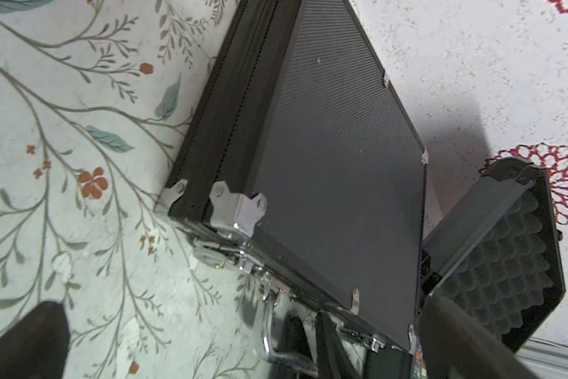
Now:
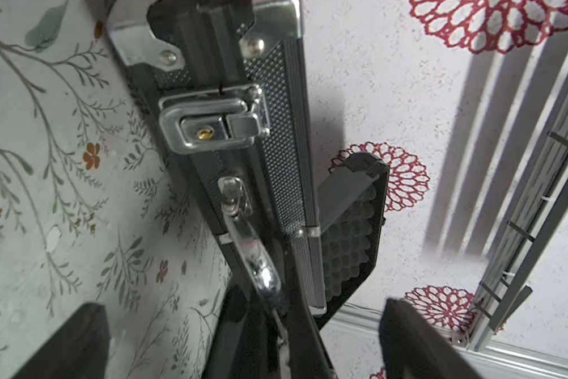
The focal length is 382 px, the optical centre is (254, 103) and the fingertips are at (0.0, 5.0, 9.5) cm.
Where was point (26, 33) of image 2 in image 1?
[155, 108]
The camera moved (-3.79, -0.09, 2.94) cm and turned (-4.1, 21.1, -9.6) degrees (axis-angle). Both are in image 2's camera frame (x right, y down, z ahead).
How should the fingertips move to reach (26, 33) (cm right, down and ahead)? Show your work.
Same point in image 1: (155, 108)
Lens distortion: small
Corrected for the turn = (155, 108) rotated by (4.1, -21.1, 9.6) degrees = (-17, 46)
Shift in x = -17 - 26 = -43 px
Pixels from centre = -17 - 254 = -271 px
Depth = (focal length * move right - pixels from centre * move ahead) / shift = (382 * (-3.79) - (-271) * 2.94) / (-43) = (-1447.78 - (-796.74)) / (-43) = -651.04 / (-43) = 15.1 cm
Right of the camera: about -8.9 cm
Down from the camera: about -2.6 cm
From the fingertips = (right, down, depth) - fingertips = (-8.9, -2.6, 15.1) - (0.0, 5.0, 9.5) = (-8.9, -7.6, 5.6) cm
Between the fingers? no
